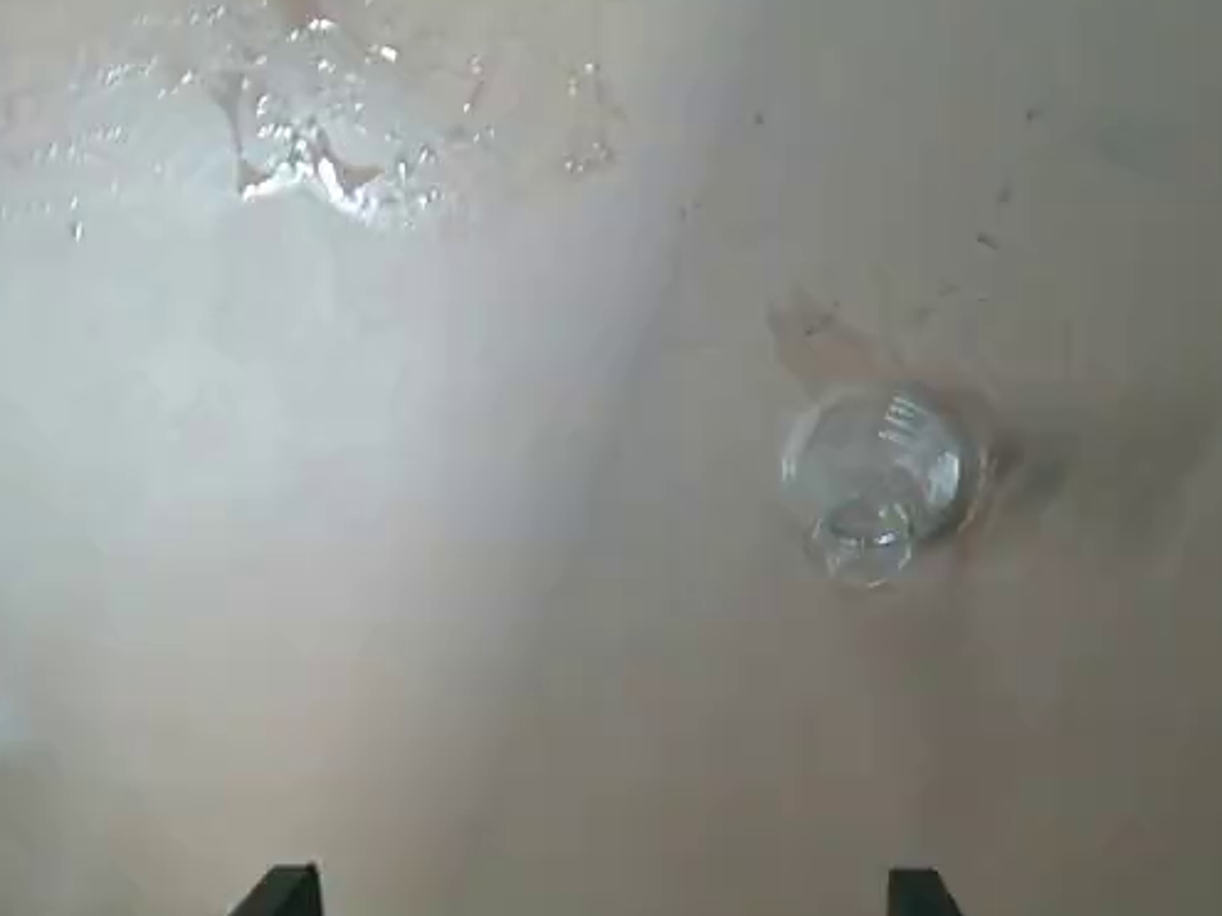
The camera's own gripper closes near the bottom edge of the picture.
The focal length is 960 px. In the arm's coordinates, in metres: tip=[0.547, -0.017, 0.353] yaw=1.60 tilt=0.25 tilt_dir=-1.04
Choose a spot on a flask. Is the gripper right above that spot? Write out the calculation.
Flask: pixel (880, 477)
Where the gripper would land: (799, 492)
Gap right in the image ≈ 0.039 m
Gap up in the image ≈ 0.009 m
Image right, in the arm's axes = (cos(yaw), sin(yaw)) = (cos(1.60), sin(1.60)) = (-0.029, 1.000)
Image up, in the arm's axes = (-sin(yaw), cos(yaw)) = (-1.000, -0.029)
Move = gap right × image right + gap up × image up = 0.039 × (-0.029, 1.000) + 0.009 × (-1.000, -0.029) = (-0.010, 0.039) m
Goal = tip + move = (0.547, -0.017) + (-0.010, 0.039) = (0.537, 0.022) m
Distance to move = √((-0.010)² + 0.039²) = 0.040 m
Lined up (within 0.02 m)? 0.040 ≥ 0.02, so no
